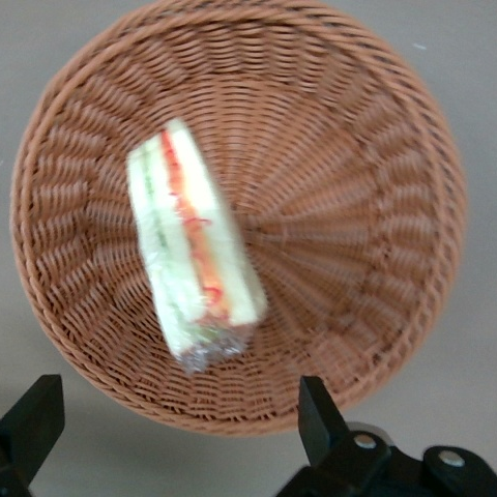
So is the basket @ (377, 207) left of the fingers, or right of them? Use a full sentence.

To grasp the basket @ (377, 207), the jaws have to slide right.

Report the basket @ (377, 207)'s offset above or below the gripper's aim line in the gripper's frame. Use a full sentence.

In the gripper's frame, the vertical correction needed to align with the basket @ (377, 207) is 0.064 meters up.

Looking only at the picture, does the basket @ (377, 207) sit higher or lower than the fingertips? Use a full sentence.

The basket @ (377, 207) is higher in the picture.

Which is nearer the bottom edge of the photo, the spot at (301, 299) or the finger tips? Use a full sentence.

The finger tips are closer to the bottom edge than the spot at (301, 299).

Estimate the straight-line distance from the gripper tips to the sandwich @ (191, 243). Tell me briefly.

Straight-line range from the fingertips to the sandwich @ (191, 243): 0.080 meters.

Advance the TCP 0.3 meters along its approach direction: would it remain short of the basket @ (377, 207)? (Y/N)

N

